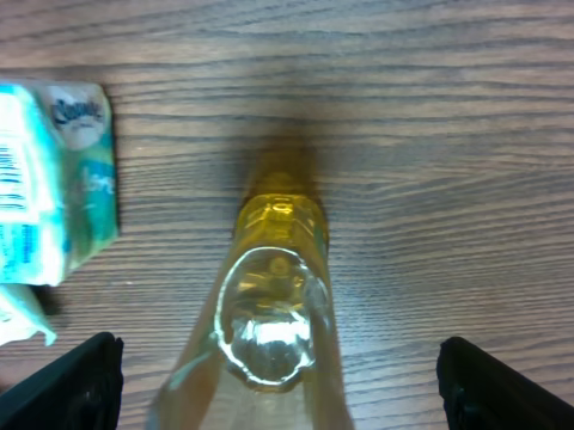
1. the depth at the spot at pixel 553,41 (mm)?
About 157 millimetres from the camera.
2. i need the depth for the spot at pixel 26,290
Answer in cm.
19.2 centimetres, roughly.
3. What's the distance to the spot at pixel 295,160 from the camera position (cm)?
It's roughly 17.8 centimetres from the lens.
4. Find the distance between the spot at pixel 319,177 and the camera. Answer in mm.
Somewhere near 180 millimetres.
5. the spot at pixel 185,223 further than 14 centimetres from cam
yes
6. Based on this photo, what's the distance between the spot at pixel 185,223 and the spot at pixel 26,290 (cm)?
8.6 centimetres
